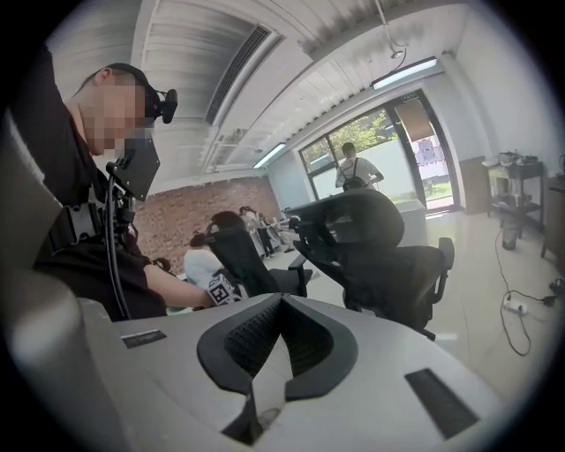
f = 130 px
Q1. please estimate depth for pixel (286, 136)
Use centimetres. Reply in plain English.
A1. The z-distance from the camera to pixel (286, 136) is 489.3 centimetres.

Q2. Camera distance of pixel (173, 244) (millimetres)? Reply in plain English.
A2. Measured from the camera, pixel (173, 244) is 3968 millimetres away.

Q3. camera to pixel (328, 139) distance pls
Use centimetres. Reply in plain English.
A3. Seen from the camera, pixel (328, 139) lies at a depth of 471.0 centimetres.

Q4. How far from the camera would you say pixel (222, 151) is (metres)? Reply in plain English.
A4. Pixel (222, 151) lies at roughly 4.254 metres from the camera.

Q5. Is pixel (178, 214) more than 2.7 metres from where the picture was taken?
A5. Yes.

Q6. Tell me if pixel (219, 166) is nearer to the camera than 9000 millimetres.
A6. Yes.

